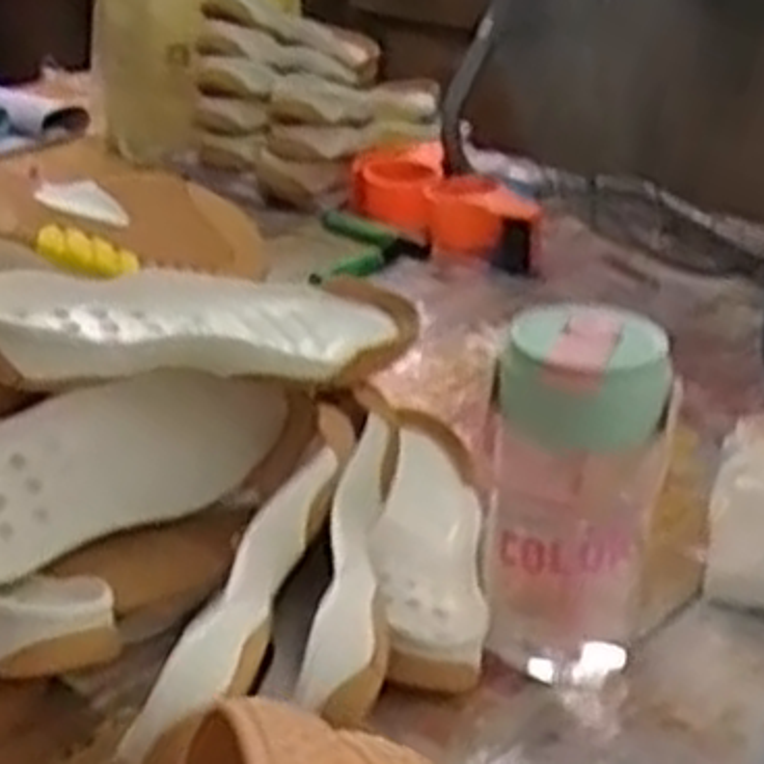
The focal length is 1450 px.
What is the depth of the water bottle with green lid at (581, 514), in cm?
76.7
